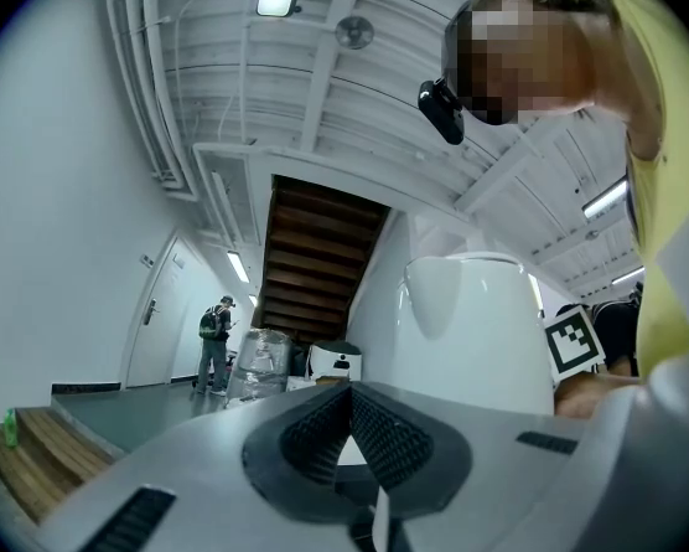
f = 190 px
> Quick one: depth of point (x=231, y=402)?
About 3.9 feet
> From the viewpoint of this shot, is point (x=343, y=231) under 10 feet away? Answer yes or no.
Yes
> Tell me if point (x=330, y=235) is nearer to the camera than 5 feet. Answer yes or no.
No
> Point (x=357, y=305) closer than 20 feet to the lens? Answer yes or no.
Yes
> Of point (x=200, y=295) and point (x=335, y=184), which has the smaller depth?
Point (x=335, y=184)
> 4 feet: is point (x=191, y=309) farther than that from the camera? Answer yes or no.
Yes
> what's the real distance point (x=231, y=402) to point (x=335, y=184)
About 7.0 feet
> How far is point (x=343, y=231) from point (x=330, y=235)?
About 0.7 feet
